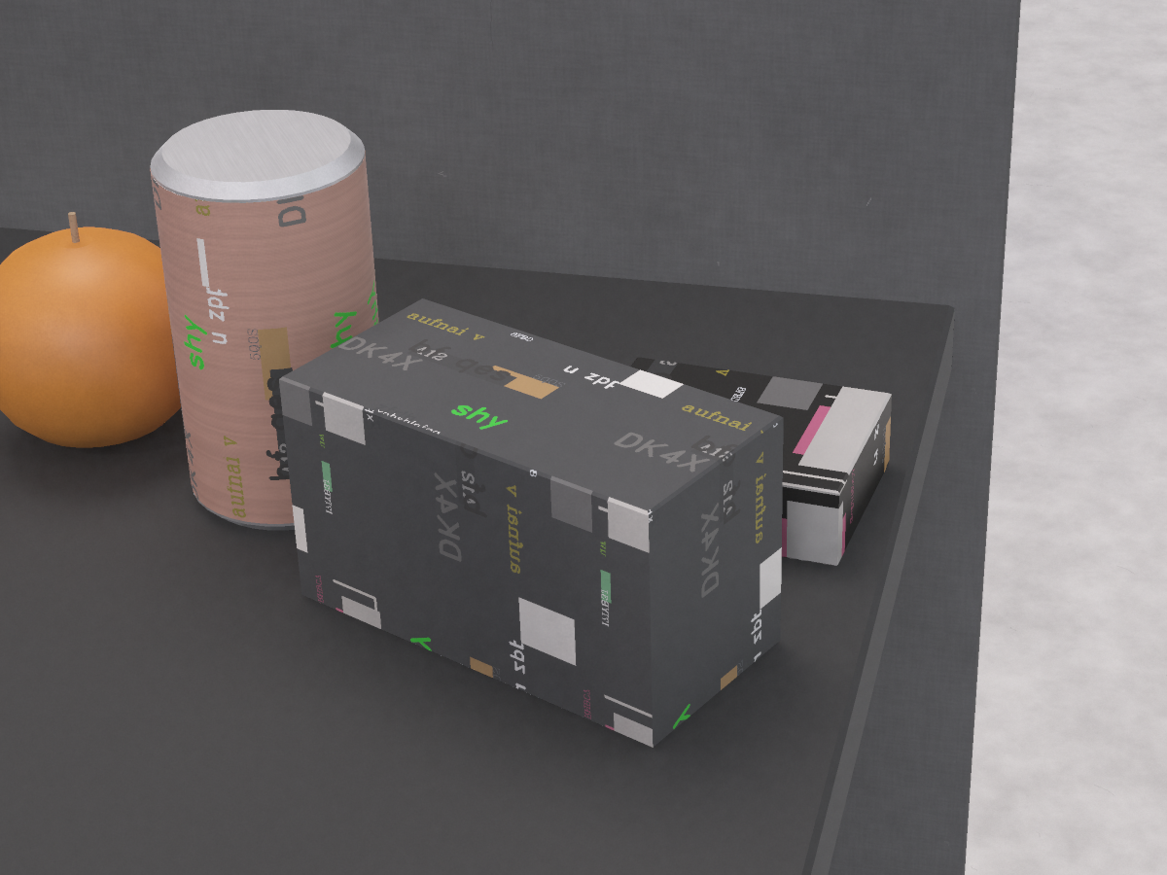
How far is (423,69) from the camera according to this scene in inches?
39.17

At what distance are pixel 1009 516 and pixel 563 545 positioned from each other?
5.405 feet

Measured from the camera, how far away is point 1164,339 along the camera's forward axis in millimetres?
2541

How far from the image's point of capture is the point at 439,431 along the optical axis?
0.657 meters

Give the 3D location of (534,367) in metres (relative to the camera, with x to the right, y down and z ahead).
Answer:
(-0.014, -0.021, 0.688)

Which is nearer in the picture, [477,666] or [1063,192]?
[477,666]

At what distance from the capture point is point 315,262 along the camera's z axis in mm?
715

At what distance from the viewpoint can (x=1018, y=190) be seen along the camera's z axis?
2899 millimetres

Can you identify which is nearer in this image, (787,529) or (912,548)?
(787,529)

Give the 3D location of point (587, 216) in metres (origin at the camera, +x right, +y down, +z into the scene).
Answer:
(0.002, -0.095, 1.010)

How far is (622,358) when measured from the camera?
2.812ft

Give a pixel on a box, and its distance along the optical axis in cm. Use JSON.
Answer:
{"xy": [539, 513], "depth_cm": 64.2}

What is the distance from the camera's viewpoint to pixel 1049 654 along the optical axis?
2037mm

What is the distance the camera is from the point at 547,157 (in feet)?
3.283

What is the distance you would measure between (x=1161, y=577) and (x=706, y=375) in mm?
1444

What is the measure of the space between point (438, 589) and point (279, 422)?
3.53 inches

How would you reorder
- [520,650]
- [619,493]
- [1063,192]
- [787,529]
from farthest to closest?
[1063,192], [787,529], [520,650], [619,493]

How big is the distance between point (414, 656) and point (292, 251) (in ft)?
0.418
